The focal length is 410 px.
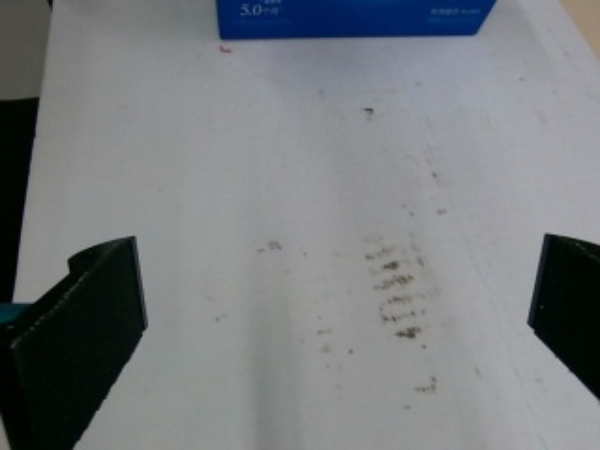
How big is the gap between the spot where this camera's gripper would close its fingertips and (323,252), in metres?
0.167

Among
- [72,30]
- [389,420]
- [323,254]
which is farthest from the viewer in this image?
[72,30]

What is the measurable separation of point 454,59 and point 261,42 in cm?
17.8

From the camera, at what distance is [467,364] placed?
25.5cm

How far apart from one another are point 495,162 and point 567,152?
0.067 metres

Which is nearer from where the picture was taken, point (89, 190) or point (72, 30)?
point (89, 190)

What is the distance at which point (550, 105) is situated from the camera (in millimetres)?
364

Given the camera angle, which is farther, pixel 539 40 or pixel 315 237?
pixel 539 40

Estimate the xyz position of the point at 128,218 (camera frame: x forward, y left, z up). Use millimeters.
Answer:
(275, 117, 5)

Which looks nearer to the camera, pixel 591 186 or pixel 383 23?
pixel 591 186

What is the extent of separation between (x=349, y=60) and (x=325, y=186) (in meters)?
0.134

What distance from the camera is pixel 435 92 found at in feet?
1.168

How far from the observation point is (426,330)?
0.262 m

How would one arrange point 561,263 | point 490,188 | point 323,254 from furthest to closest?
point 490,188 → point 323,254 → point 561,263

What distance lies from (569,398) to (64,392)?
0.287 metres

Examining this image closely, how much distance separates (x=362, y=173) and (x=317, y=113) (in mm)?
65

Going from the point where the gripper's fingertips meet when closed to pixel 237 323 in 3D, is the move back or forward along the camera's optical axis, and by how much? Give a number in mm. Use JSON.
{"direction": "forward", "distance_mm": 139}

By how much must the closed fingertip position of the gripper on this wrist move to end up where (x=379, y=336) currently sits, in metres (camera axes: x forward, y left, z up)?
(0.145, -0.043, -0.064)

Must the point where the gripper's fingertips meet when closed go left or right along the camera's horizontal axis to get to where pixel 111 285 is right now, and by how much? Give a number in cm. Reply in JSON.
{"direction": "left", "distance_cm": 4.6}

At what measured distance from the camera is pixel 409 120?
338mm

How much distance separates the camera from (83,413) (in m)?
0.073

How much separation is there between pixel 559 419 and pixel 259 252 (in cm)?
21.0

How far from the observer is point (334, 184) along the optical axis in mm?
303

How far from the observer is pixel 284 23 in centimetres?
34.9

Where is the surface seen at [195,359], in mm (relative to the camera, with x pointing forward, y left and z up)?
(240, 62, -80)

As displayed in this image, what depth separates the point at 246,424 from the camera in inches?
8.97

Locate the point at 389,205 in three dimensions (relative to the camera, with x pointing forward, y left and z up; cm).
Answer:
(30.0, -6.5, 1.5)
